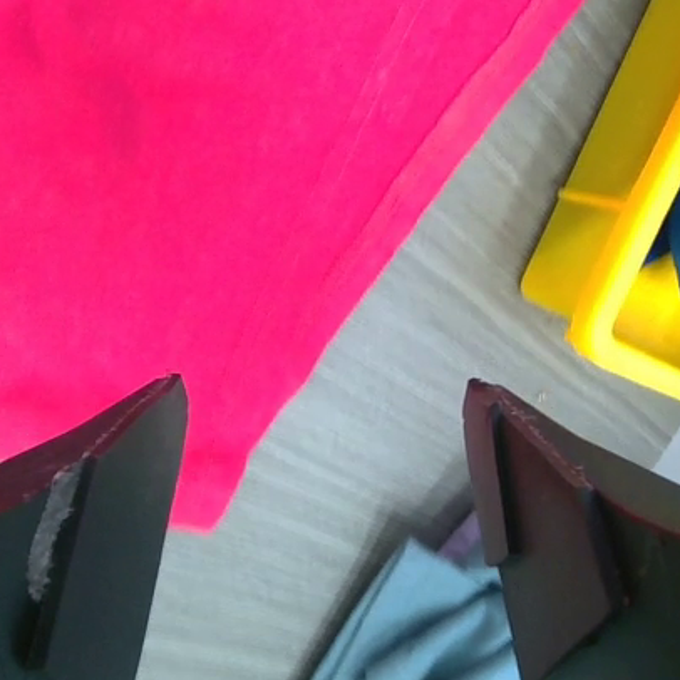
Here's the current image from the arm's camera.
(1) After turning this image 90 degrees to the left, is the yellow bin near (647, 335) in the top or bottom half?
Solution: top
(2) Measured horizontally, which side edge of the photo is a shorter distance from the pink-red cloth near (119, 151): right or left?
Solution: left
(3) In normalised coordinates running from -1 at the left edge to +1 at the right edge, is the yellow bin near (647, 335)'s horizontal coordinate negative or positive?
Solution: positive
